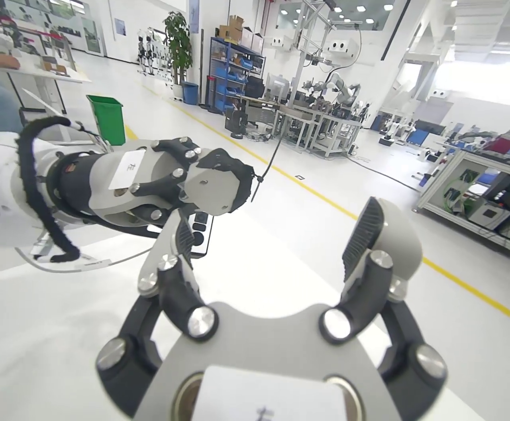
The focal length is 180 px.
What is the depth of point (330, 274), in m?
1.352
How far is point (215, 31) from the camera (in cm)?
391.7
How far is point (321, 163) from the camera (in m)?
3.508
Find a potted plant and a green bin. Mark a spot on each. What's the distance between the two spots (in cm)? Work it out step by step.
Potted plant: at (177, 41), depth ≈ 412.2 cm
Green bin: at (106, 110), depth ≈ 182.7 cm
Offset across the image ≈ 274.5 cm
Depth offset = 412.2 - 182.7 = 229.5 cm
Straight-line distance = sqrt(offset across the image^2 + depth offset^2) = sqrt(274.5^2 + 229.5^2) = 357.8 cm
